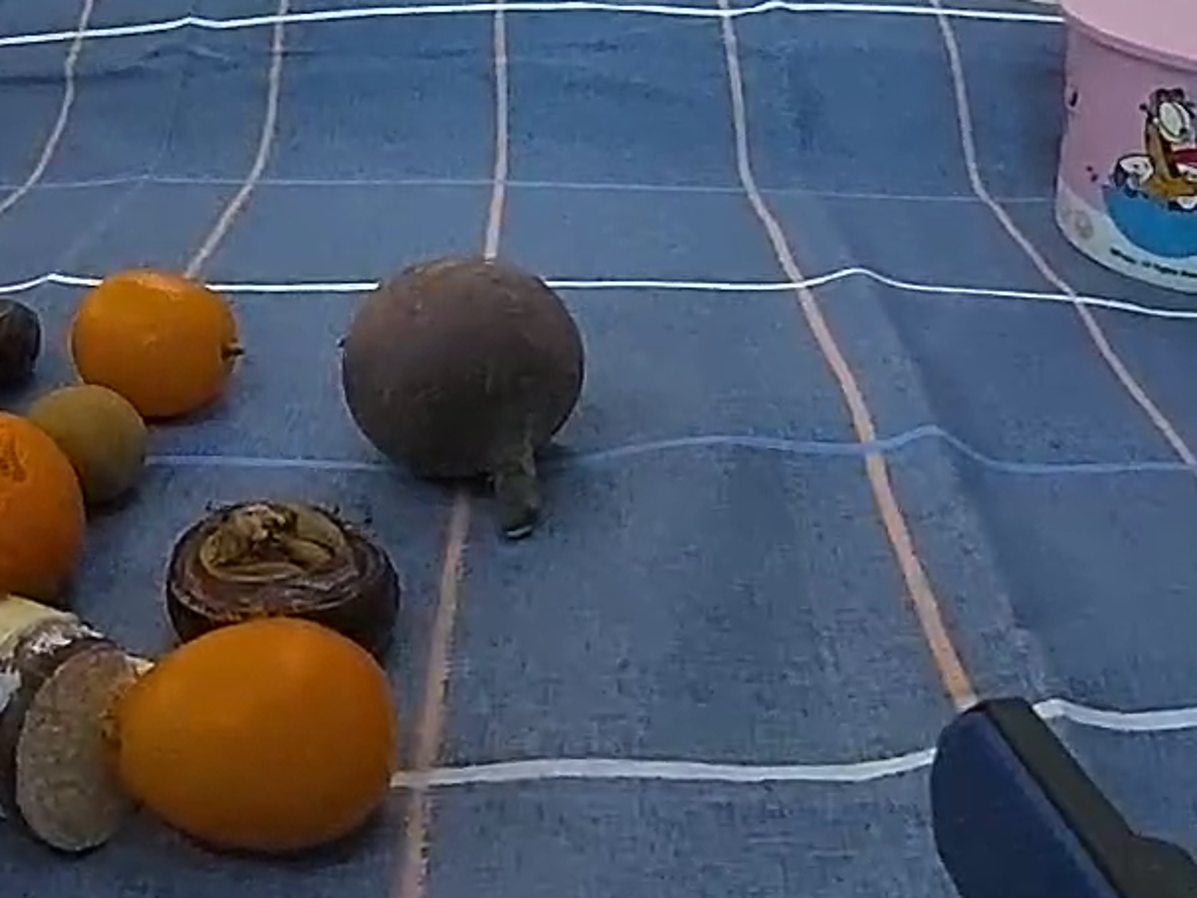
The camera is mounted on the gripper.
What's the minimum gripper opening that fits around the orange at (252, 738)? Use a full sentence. To fit around the orange at (252, 738), the fingers should spread 3.9 centimeters.
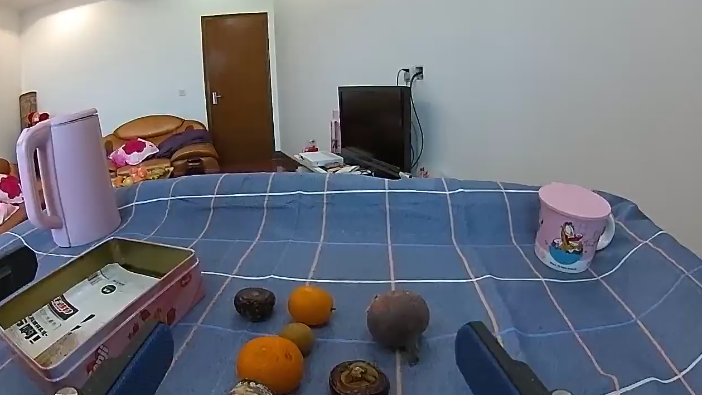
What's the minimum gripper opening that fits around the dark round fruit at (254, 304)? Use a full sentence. To fit around the dark round fruit at (254, 304), the fingers should spread 3.6 centimeters.
